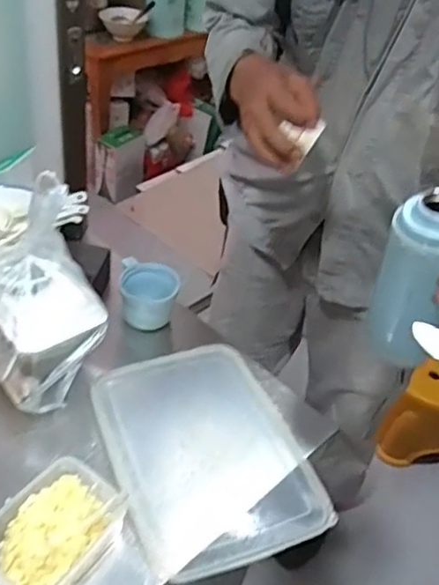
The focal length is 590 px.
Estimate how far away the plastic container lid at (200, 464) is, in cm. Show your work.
Endpoints: (179, 352), (248, 565)
Real size: about 27.3 cm
Apparent size = sqrt((248 - 179)^2 + (565 - 352)^2) = 224 px
Depth = focal length * real size / apparent size = 590 * 27.3 / 224 = 71.9 cm
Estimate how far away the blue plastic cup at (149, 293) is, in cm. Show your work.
Endpoints: (149, 262), (149, 331)
Real size: about 10.2 cm
Apparent size = 331 - 262 = 69 px
Depth = focal length * real size / apparent size = 590 * 10.2 / 69 = 87.2 cm
